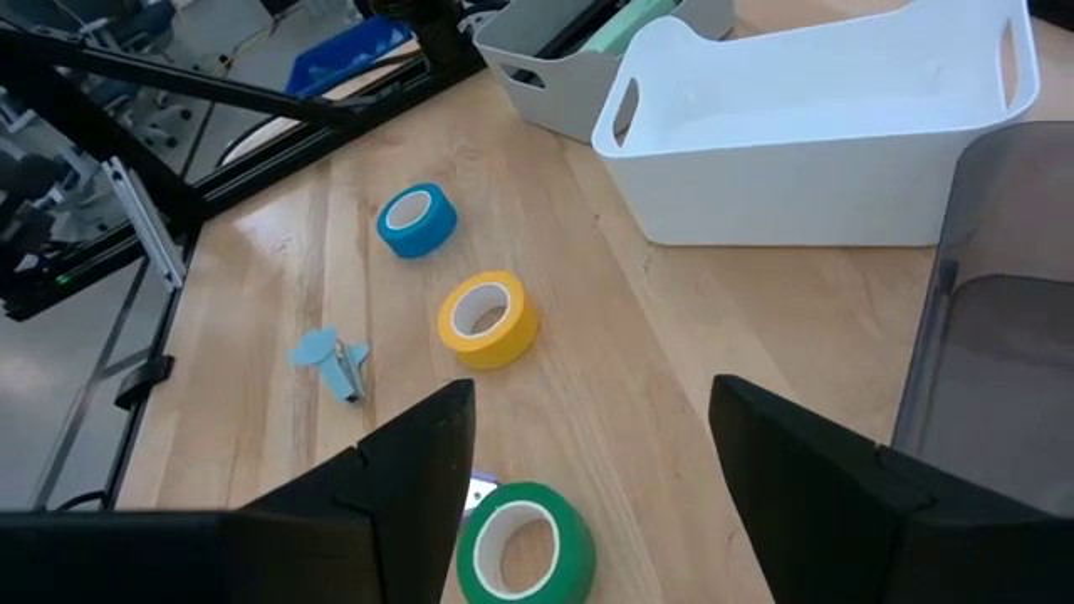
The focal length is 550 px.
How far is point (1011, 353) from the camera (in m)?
0.23
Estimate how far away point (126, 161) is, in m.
0.58
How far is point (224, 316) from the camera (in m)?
0.51
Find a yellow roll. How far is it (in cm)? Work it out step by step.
Location: (490, 346)
Opposite edges: (445, 345), (527, 300)
Size in the image = √((527 - 445)² + (345 - 300)²) = 94 px
Actual size ≈ 5.9 cm
Distance = focal length · actual size / size in the image = 550 · 5.9 / 94 = 34.5 cm
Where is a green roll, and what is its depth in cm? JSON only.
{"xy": [524, 502], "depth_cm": 25.7}
